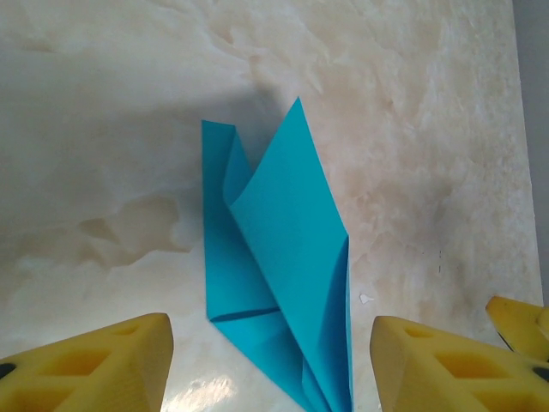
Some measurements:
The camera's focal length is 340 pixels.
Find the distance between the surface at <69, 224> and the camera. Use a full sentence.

The range from the camera to the surface at <69, 224> is 125 millimetres.

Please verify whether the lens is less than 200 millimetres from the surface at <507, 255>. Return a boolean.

False

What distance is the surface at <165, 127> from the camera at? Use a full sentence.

The photo places the surface at <165, 127> at a depth of 151 millimetres.

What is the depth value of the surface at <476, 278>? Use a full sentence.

The estimated depth of the surface at <476, 278> from the camera is 355 millimetres.

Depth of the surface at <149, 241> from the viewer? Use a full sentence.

From the viewpoint of this photo, the surface at <149, 241> is 143 millimetres away.

